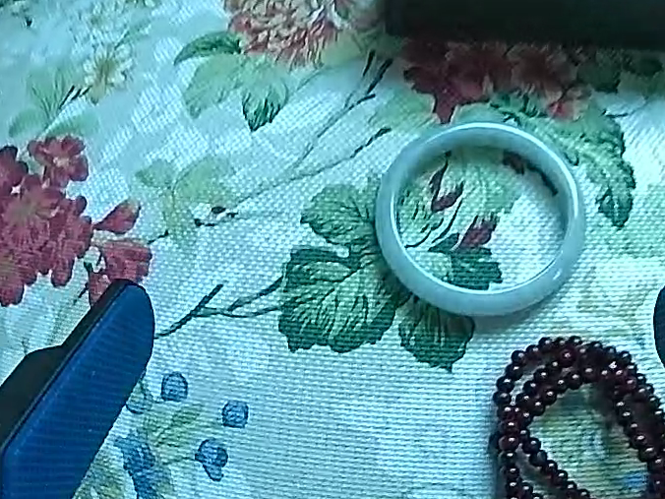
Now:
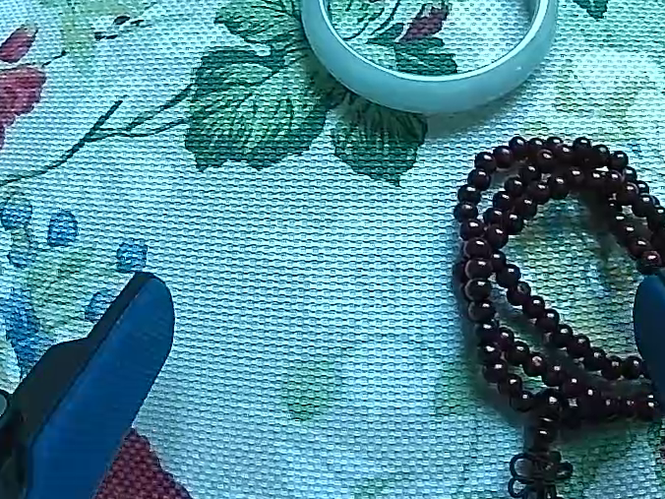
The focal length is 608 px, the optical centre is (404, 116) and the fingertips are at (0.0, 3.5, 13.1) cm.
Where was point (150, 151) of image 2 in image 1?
[248, 331]
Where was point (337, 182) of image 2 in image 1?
[403, 367]
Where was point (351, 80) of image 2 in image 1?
[415, 286]
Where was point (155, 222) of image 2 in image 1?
[255, 390]
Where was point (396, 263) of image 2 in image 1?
[446, 431]
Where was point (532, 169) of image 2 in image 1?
[555, 364]
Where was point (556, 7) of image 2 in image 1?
[585, 222]
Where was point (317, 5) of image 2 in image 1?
[388, 216]
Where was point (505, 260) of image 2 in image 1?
[529, 434]
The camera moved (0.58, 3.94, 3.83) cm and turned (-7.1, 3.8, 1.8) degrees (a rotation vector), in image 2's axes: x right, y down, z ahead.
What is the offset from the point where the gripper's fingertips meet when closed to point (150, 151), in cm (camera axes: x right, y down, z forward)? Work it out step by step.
Same point in image 1: (248, 331)
Lens distortion: too large to triangulate
Depth by eye ≈ 15.0 cm
Right of the camera ≈ -6.7 cm
Down from the camera ≈ 0.9 cm
Offset = (right, down, depth) - fingertips = (-6.7, 0.9, 15.0) - (0.0, 3.5, 13.1) = (-6.7, -2.6, 1.9) cm
Between the fingers? no
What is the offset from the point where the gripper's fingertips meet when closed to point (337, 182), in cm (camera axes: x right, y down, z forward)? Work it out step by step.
Same point in image 1: (403, 367)
Lens distortion: too large to triangulate
Depth by eye ≈ 14.6 cm
Right of the camera = (x - centre x) · depth / focal length = (337 - 404) · 14.6 / 608 = -1.6 cm
Down from the camera = (y - centre y) · depth / focal length = (182 - 116) · 14.6 / 608 = 1.6 cm
Offset = (right, down, depth) - fingertips = (-1.6, 1.6, 14.6) - (0.0, 3.5, 13.1) = (-1.6, -1.9, 1.5) cm
Between the fingers? no
